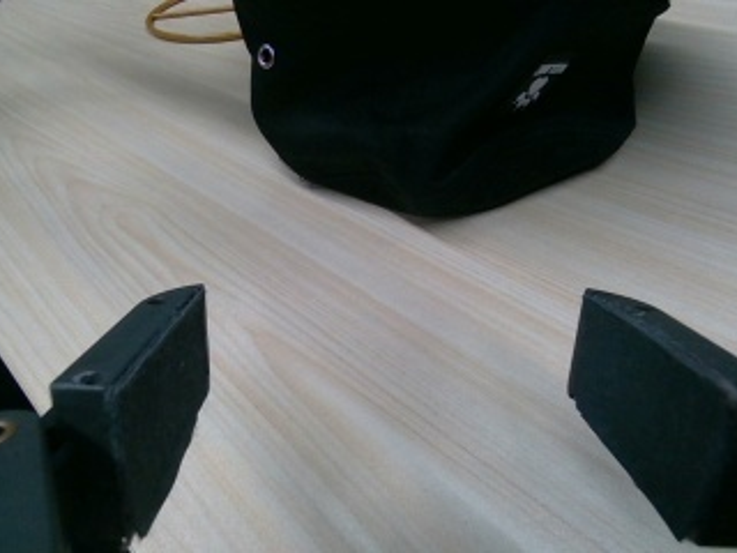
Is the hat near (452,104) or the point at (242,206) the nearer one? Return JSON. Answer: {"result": "hat near (452,104)"}
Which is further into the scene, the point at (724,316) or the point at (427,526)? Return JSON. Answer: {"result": "point at (724,316)"}
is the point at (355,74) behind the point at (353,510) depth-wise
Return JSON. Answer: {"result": true}
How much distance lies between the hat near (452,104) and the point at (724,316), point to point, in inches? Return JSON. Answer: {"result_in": 4.6}
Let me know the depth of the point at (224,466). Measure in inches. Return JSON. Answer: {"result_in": 5.6}
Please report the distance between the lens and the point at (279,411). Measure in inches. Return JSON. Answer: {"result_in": 6.0}
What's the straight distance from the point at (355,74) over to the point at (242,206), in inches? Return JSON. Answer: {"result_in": 3.0}
